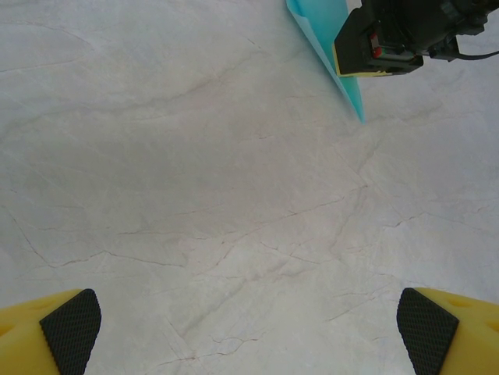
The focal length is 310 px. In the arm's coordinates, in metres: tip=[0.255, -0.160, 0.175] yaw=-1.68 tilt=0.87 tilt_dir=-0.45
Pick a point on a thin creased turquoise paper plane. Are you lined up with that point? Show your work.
Thin creased turquoise paper plane: at (321, 19)
Going straight down, the gripper lands at: (170, 301)
Gap right in the picture ≈ 0.144 m
Gap up in the picture ≈ 0.304 m
Picture right, in the arm's axes = (cos(yaw), sin(yaw)) = (cos(-1.68), sin(-1.68)) = (-0.109, -0.994)
Picture up, in the arm's axes = (-sin(yaw), cos(yaw)) = (0.994, -0.109)
Move = gap right * picture right + gap up * picture up = 0.144 * (-0.109, -0.994) + 0.304 * (0.994, -0.109) = (0.286, -0.176) m
Target = tip + move = (0.255, -0.160) + (0.286, -0.176) = (0.541, -0.336) m
Length of the move = sqrt(0.286^2 + (-0.176)^2) = 0.336 m
Lined up (within 0.02 m)? 0.336 >= 0.02, so no
